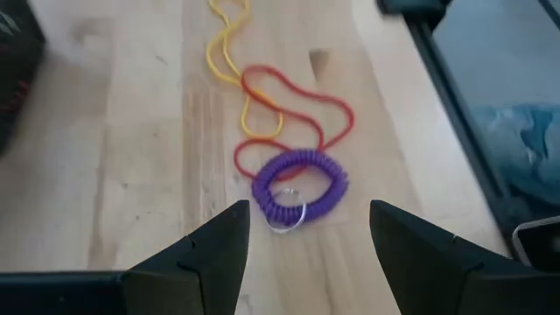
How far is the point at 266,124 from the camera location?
7.38 inches

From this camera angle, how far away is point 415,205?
0.173 meters

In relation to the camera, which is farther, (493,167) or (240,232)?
(493,167)

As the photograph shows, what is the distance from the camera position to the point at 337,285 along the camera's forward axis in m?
0.150

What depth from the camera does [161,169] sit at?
16.8 cm

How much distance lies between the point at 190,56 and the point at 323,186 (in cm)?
13.4

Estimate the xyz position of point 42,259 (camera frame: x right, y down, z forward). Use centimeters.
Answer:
(-12.2, 5.0, 14.3)

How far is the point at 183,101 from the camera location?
7.47 inches

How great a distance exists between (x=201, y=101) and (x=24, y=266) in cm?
12.9

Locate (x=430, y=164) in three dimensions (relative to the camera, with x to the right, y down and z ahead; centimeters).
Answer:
(9.8, 0.3, 18.6)

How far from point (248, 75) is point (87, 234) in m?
0.139

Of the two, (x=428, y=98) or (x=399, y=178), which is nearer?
(x=399, y=178)

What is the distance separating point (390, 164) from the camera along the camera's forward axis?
7.23 inches

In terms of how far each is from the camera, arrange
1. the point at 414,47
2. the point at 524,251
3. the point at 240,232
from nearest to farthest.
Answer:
the point at 240,232
the point at 524,251
the point at 414,47

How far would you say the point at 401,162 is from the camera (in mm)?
185

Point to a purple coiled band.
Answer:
(299, 185)

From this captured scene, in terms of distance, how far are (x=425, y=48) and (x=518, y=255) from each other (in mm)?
165

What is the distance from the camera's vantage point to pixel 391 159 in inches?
7.28
